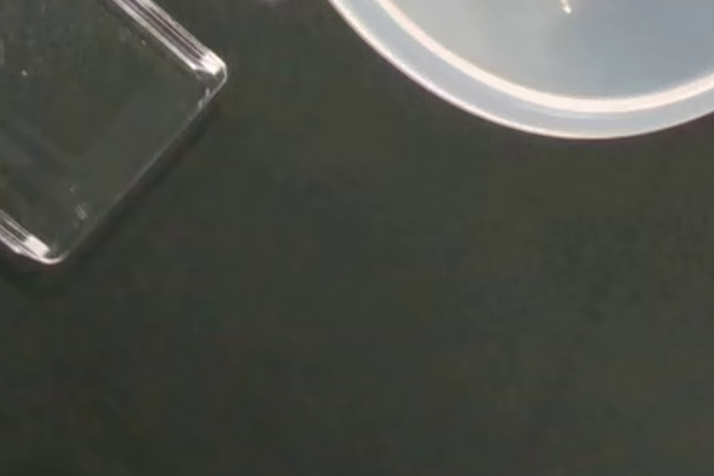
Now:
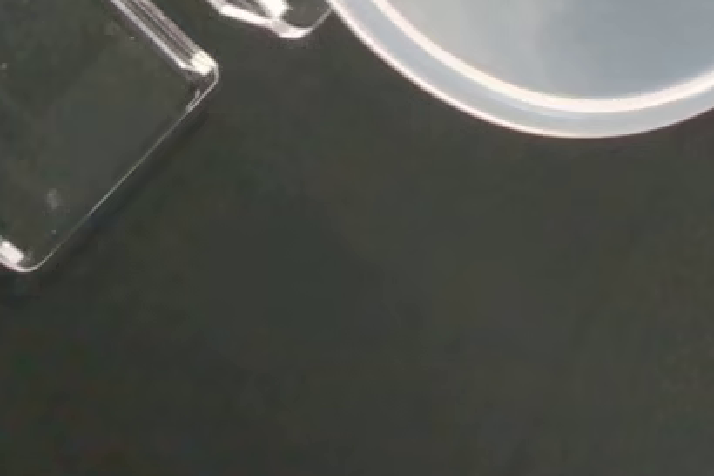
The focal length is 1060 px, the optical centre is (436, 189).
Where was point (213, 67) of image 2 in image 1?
[221, 66]
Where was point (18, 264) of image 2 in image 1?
[44, 256]
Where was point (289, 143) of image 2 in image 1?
[297, 137]
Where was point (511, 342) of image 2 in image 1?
[521, 320]
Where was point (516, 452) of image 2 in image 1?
[530, 426]
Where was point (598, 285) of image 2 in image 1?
[606, 263]
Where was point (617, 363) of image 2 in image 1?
[628, 339]
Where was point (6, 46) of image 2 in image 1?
[25, 54]
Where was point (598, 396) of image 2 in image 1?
[610, 371]
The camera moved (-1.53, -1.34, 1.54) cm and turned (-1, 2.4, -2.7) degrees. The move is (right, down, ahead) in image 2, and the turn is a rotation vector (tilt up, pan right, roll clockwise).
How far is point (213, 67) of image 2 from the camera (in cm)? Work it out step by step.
In image 1: (221, 66)
Lens distortion: small
Corrected for the turn = (221, 66) rotated by (1, -2.4, 2.7) degrees = (180, 35)
Parallax in x = 180 − 213 = -33 px
Pixels from centre = 180 − 436 = -256 px
Depth = (focal length × move right − pixels from centre × move ahead) ÷ parallax = (1060 × (-1.53) − (-256) × 1.54) ÷ (-33) = (-1621.8 − (-394.24)) ÷ (-33) = -1227.56 ÷ (-33) = 37.2 cm
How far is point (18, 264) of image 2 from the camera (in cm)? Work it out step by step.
In image 1: (44, 256)
Lens distortion: small
Corrected for the turn = (44, 256) rotated by (1, -2.4, 2.7) degrees = (-9, 219)
Parallax in y = 219 − 264 = -45 px
Pixels from centre = 219 − 189 = 30 px
Depth = (focal length × move down − pixels from centre × move ahead) ÷ parallax = (1060 × (-1.34) − 30 × 1.54) ÷ (-45) = (-1420.4 − 46.2) ÷ (-45) = -1466.6 ÷ (-45) = 32.6 cm
